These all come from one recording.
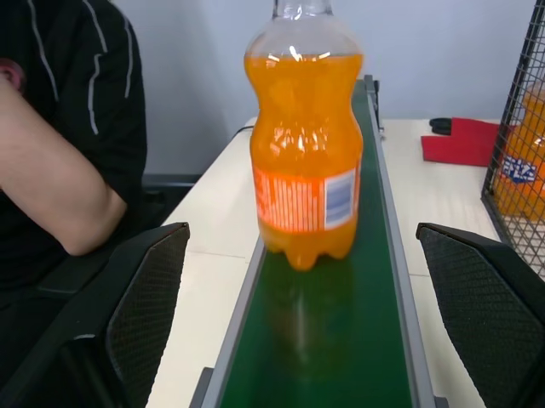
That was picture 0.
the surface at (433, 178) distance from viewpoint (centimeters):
42
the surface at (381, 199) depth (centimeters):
25
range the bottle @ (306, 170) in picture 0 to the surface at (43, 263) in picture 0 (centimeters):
48
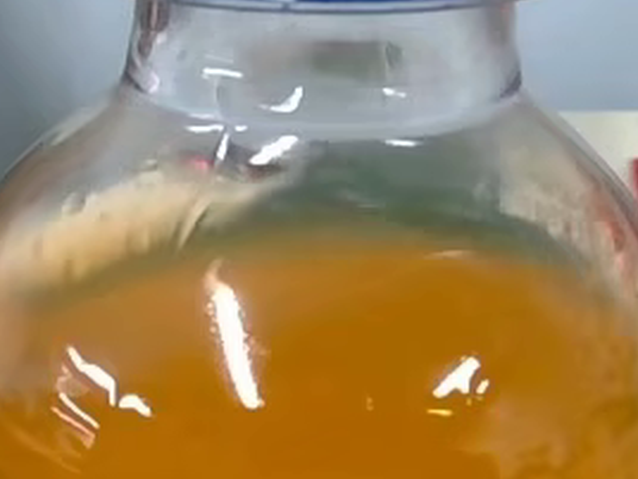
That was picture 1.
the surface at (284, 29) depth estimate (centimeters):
6
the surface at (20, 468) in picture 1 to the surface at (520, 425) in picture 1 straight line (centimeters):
3
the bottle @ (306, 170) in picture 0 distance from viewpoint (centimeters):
17
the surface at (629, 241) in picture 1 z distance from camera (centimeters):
7
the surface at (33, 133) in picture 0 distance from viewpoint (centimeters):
40
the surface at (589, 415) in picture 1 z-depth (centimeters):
6
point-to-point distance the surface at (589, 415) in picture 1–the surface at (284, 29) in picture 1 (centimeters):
3
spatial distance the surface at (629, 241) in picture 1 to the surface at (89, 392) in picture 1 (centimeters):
4
